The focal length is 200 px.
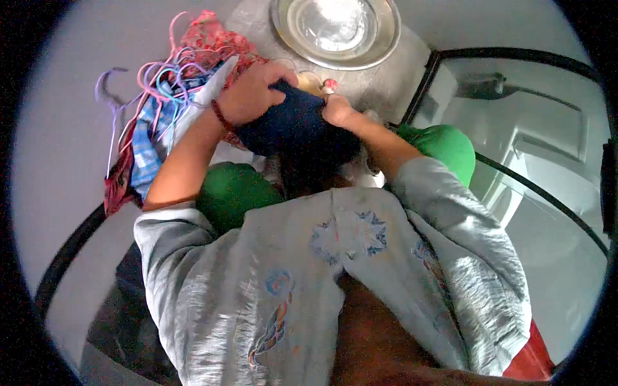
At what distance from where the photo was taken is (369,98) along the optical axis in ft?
2.062

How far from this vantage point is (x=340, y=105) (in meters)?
0.370

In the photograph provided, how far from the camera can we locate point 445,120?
0.679m

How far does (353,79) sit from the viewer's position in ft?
1.954

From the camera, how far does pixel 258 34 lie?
47.7 centimetres

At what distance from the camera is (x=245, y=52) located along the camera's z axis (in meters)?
0.424

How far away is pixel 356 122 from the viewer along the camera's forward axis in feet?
1.132
